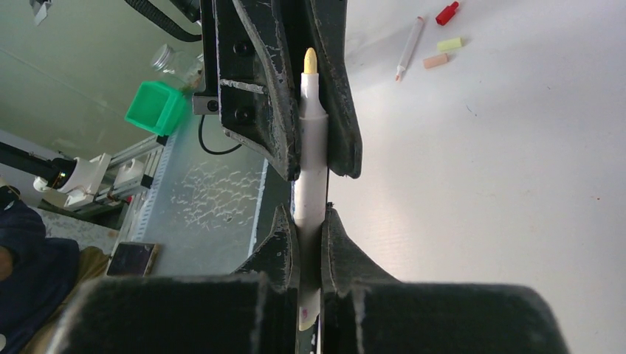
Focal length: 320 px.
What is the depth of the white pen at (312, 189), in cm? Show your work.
Physical size ≈ 1.1 cm
Edge pixels: (293, 188), (325, 190)
Size in the image = √((325 - 293)² + (190 - 188)²) = 32 px
Distance = focal length × physical size / size in the image = 320 × 1.1 / 32 = 11.0 cm
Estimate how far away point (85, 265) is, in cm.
94.9
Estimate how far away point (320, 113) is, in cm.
10.1
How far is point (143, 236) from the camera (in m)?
0.676
